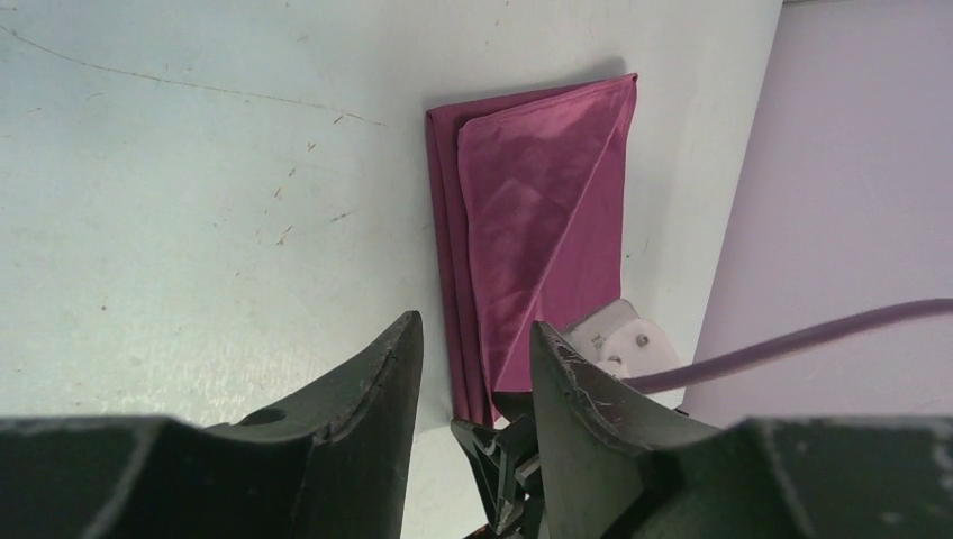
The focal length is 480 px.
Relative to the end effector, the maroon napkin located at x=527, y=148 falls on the right.
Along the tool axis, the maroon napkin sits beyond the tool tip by 7.9 inches.
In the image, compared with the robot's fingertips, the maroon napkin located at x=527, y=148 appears higher.
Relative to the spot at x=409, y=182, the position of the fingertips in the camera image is lower.
